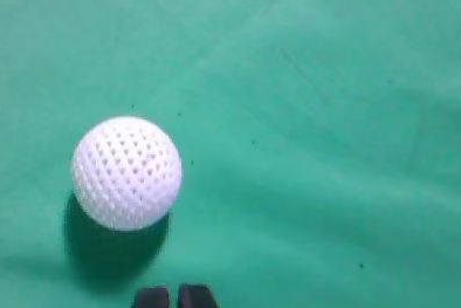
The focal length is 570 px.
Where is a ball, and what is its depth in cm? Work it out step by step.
Position in the image: (125, 159)
Edges: (126, 116), (126, 230)
Span in the image = 230 - 116 = 114 px
Real span ≈ 4.0 cm
Distance from the camera = focal length × real span / span in the image = 570 × 4.0 / 114 = 20.0 cm
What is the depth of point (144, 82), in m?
0.23
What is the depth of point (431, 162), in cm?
23.4
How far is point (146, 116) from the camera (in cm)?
23.4
